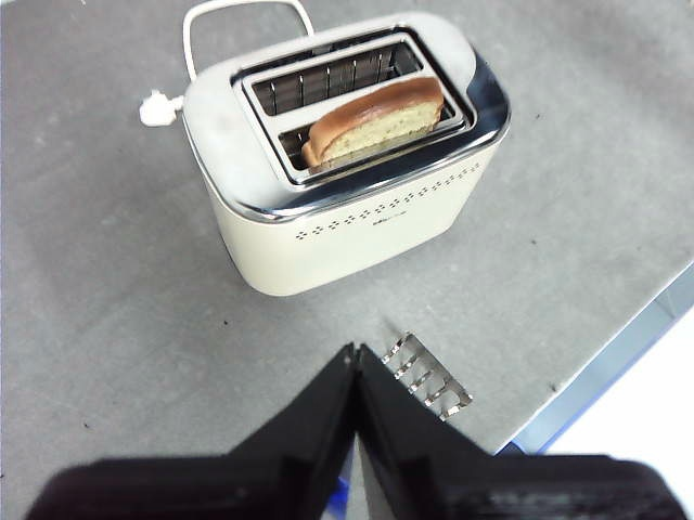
How far into the scene is the toaster at 347,163, counting from the camera? Round it. Answer: approx. 14 in
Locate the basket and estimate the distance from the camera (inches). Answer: no basket visible
Based on this photo, what's the distance between point 524,156 and point 99,151? Round it. Answer: approx. 20 in
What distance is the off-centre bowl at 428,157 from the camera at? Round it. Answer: no off-centre bowl visible
